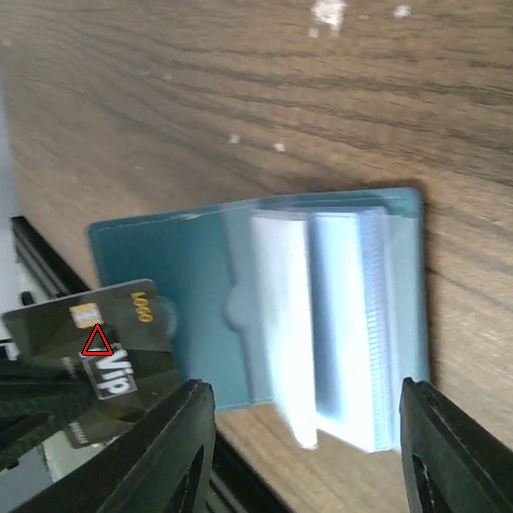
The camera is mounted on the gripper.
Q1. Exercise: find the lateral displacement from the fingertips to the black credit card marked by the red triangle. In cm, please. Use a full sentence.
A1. To be in line with the black credit card marked by the red triangle, the fingertips should slide 8.5 centimeters to the left.

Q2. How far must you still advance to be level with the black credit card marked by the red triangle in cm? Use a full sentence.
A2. The approach-axis offset between the TCP and the black credit card marked by the red triangle is 6.7 centimeters.

